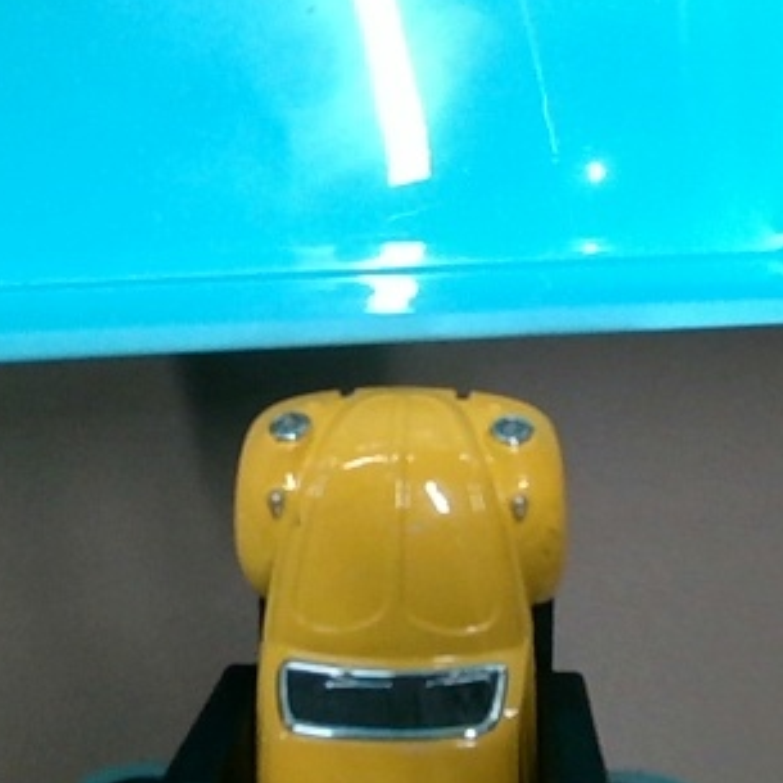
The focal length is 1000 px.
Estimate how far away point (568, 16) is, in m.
0.25
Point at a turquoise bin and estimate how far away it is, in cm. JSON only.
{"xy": [73, 55], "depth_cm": 23.2}
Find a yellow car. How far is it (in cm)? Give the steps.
Position in the image: (396, 509)
Opposite edges: (258, 689), (535, 689)
Size in pixels = 535 - 258 = 277 px
True size ~ 3.8 cm
Depth = focal length * true size / size in pixels = 1000 * 3.8 / 277 = 13.7 cm
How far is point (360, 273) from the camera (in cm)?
24.4
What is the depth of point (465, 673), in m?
0.13
